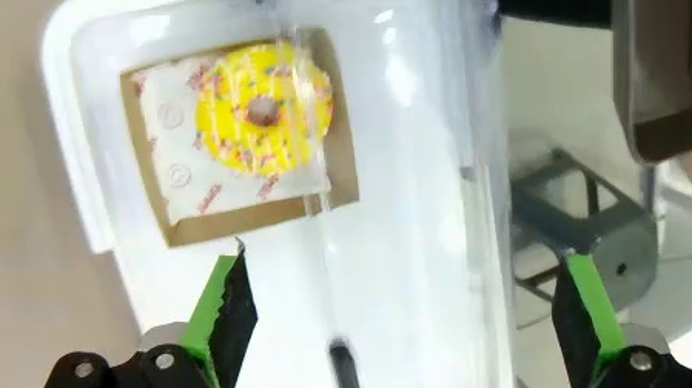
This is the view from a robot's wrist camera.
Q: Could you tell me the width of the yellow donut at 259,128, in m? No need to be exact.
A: 0.09 m
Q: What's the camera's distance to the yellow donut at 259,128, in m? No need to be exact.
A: 0.37 m
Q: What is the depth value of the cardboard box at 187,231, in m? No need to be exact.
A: 0.37 m
